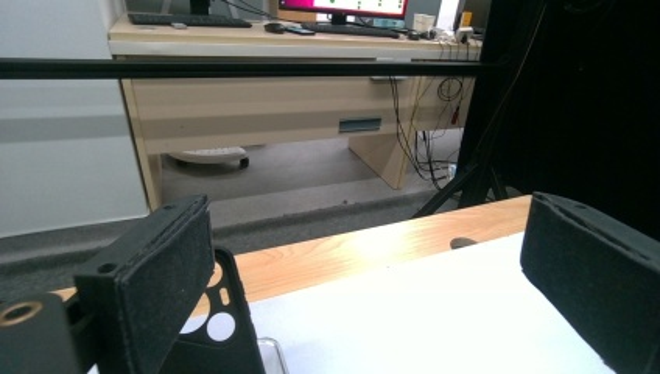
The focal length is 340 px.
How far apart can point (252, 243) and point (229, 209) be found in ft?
0.875

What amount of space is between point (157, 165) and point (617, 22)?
74.18 inches

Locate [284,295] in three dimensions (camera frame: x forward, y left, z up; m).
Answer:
(0.353, 0.049, -0.114)

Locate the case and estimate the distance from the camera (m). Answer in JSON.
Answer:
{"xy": [226, 328], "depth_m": 0.219}

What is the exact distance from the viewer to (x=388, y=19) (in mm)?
1704

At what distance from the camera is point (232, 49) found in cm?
113.9

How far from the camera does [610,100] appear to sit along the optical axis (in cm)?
118.1

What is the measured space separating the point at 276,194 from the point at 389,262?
1.286 m

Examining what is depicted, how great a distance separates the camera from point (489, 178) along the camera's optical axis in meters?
1.508

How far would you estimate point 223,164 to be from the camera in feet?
6.209

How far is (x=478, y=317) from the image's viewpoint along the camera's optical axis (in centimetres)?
35.0

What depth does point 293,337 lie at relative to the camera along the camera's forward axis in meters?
0.312

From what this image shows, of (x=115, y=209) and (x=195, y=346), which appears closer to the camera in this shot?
(x=195, y=346)

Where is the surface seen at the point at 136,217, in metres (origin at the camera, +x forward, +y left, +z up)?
(1.317, 0.764, -0.121)

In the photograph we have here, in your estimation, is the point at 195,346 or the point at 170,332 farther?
the point at 195,346

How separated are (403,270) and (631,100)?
1228mm

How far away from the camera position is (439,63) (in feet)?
3.855

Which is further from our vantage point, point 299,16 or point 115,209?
point 299,16
